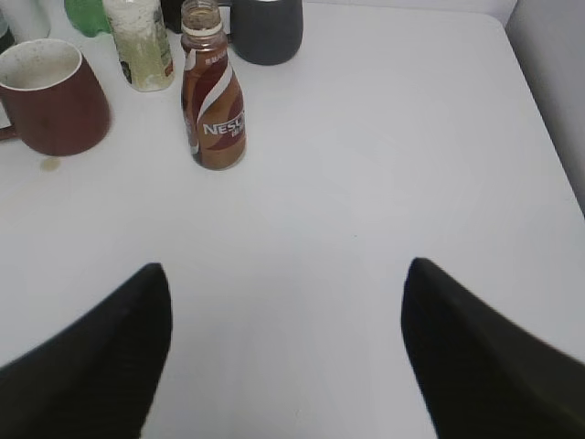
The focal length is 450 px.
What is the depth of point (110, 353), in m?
0.083
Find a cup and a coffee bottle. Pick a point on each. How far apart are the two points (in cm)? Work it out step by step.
Cup: at (51, 93), depth ≈ 39.0 cm
Coffee bottle: at (212, 100), depth ≈ 37.8 cm
Difference across the image ≈ 14.1 cm
Depth difference = 39.0 − 37.8 = 1.2 cm
Straight-line distance = √(difference across the image² + depth difference²) = √(14.1² + 1.2²) = 14.2 cm
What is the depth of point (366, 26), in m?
0.604
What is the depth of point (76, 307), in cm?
35.4
